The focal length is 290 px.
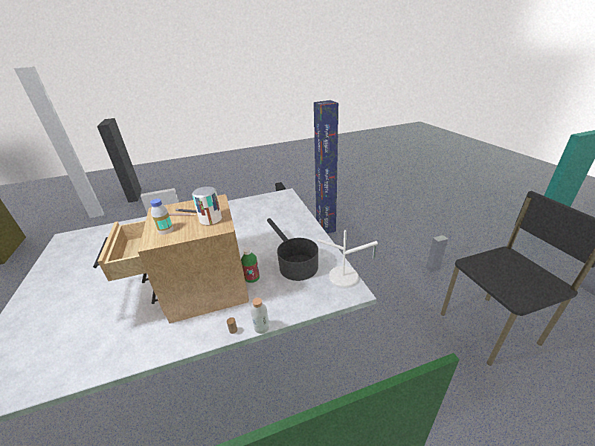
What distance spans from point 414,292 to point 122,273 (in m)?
1.936

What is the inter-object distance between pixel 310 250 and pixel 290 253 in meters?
0.092

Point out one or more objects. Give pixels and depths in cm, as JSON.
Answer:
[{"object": "can", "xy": [207, 205], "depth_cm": 91.8}, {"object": "bottle", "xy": [161, 217], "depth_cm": 89.7}, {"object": "pot", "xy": [296, 254], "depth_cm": 130.6}]

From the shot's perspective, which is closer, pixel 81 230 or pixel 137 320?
pixel 137 320

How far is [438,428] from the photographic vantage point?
1424 millimetres

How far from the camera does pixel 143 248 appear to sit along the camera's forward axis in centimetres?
86.9

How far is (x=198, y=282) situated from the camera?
38.52 inches

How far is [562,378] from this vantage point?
1.591 metres

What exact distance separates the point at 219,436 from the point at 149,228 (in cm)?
115.2

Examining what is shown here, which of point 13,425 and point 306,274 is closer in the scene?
point 306,274

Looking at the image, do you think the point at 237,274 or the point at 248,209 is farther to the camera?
the point at 248,209

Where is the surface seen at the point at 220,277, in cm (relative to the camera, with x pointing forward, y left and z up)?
(99.5, 26.3, -18.7)

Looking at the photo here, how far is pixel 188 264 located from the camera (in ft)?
3.055

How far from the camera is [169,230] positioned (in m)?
0.932

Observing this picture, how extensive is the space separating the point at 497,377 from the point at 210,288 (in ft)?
5.459

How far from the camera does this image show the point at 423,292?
2168 mm

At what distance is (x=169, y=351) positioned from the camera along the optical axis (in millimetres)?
934

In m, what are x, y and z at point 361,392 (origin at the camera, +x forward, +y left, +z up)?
(0.672, -0.148, -0.392)
